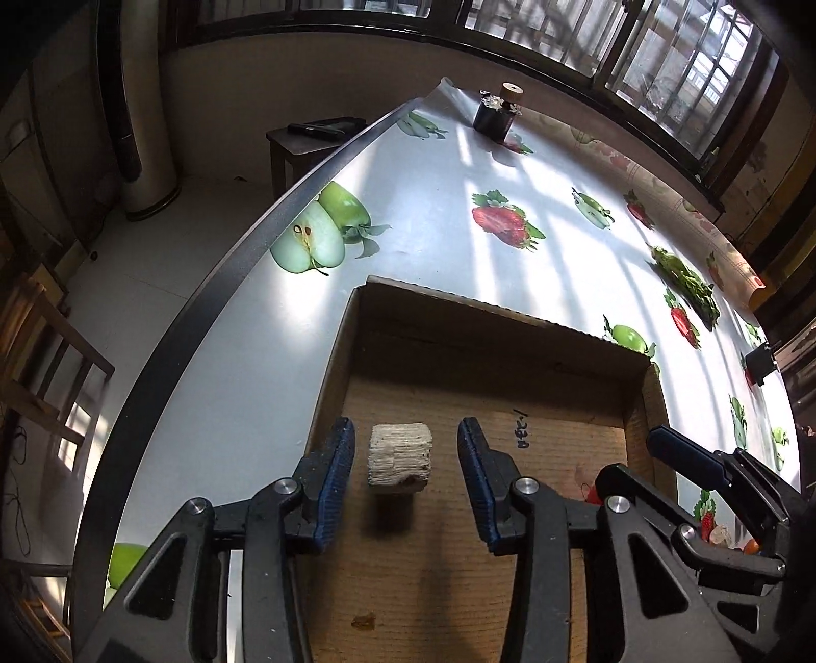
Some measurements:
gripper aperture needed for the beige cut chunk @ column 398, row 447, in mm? I'd put it at 24 mm.
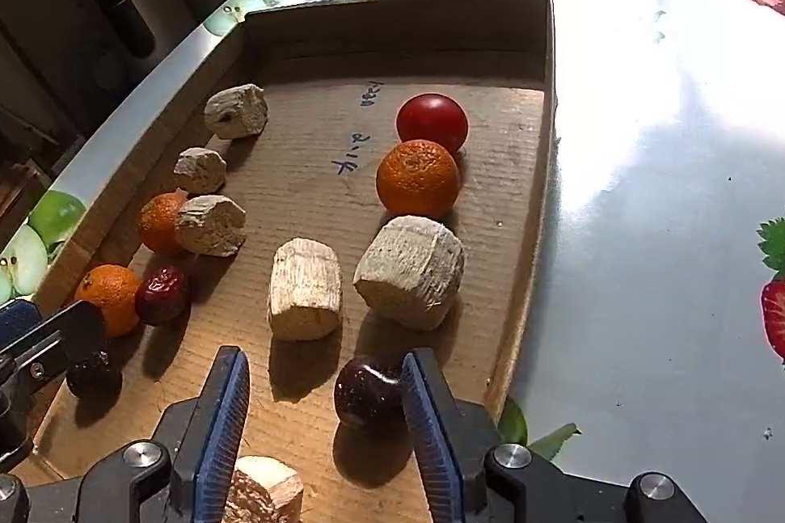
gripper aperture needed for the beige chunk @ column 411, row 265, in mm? I'd put it at 33 mm.
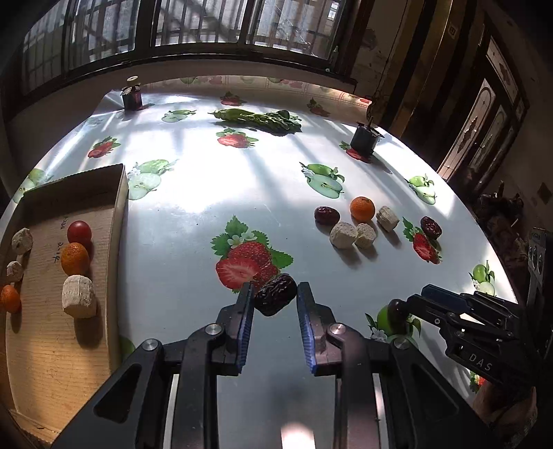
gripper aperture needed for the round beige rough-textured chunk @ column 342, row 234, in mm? I'd put it at 28 mm.
